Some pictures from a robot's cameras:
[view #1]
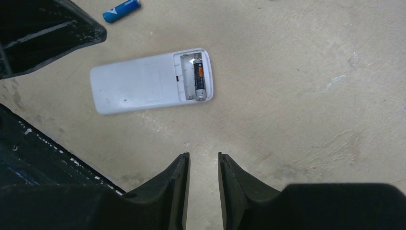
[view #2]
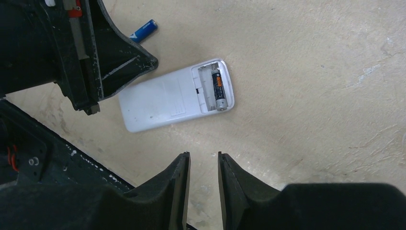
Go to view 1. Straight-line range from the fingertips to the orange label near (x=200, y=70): 3.6 inches.
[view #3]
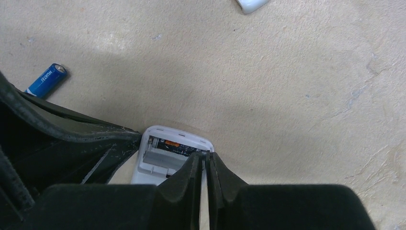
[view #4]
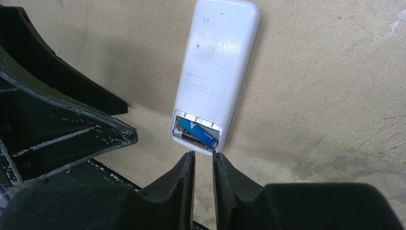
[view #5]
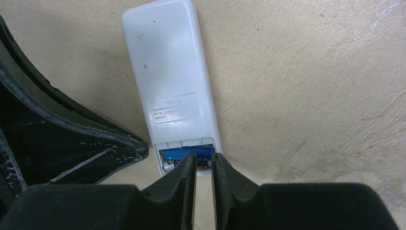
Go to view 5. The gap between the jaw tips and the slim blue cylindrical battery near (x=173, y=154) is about 1.2 inches.
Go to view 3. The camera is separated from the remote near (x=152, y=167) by 6.1 inches.
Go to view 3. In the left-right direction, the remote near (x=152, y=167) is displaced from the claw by 1.5 inches left.
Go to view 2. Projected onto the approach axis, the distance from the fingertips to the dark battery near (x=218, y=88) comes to 3.1 inches.
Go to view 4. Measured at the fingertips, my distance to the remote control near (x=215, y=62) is 3.0 inches.
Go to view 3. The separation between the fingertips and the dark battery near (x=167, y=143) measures 1.1 inches.
